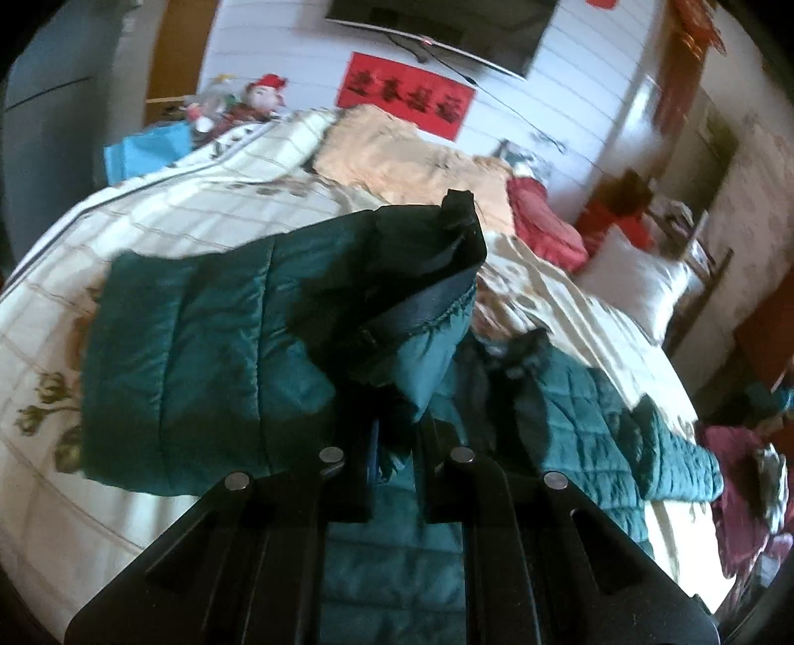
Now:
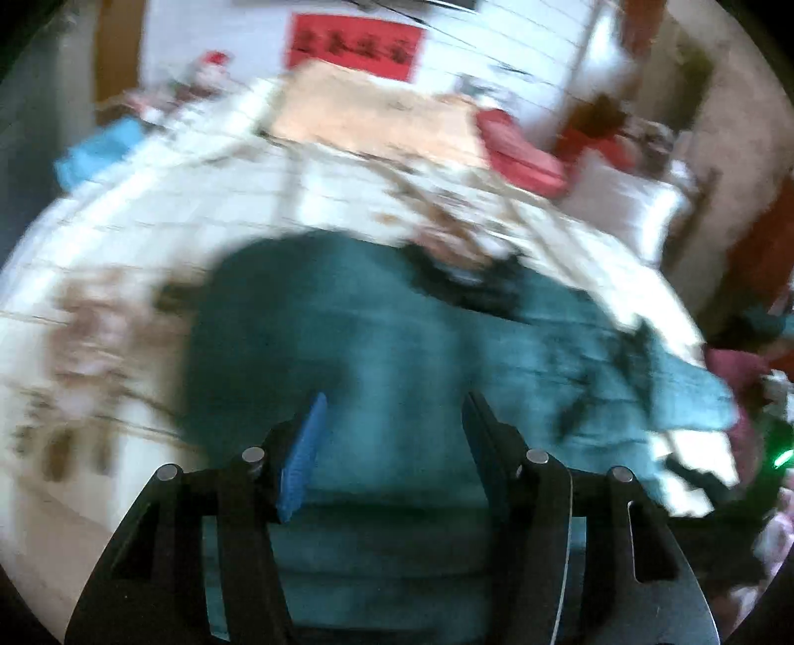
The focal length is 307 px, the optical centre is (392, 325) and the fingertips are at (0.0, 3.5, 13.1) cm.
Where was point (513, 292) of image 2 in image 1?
[537, 366]
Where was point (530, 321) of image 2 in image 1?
[547, 394]
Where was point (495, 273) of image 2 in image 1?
[522, 347]
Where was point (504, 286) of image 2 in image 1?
[529, 360]
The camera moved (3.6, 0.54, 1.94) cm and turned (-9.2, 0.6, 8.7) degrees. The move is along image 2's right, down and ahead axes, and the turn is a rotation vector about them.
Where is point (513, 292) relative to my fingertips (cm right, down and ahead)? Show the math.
Match in image 1: (537, 366)
Lens distortion: too large to triangulate
Depth ~ 33.1 cm
Right of the camera ~ 13.9 cm
Down from the camera ~ -3.7 cm
Offset = (right, down, depth) - fingertips = (13.9, -3.7, 33.1) - (0.0, 3.5, 13.1) = (13.9, -7.2, 20.0) cm
If I closed now, would that point be between the fingertips? no
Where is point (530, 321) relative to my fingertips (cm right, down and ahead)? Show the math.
Match in image 1: (547, 394)
Lens distortion: too large to triangulate
Depth ~ 31.9 cm
Right of the camera ~ 15.4 cm
Down from the camera ~ -0.4 cm
Offset = (right, down, depth) - fingertips = (15.4, -0.4, 31.9) - (0.0, 3.5, 13.1) = (15.4, -3.9, 18.8) cm
If I closed now, would that point be between the fingertips? no
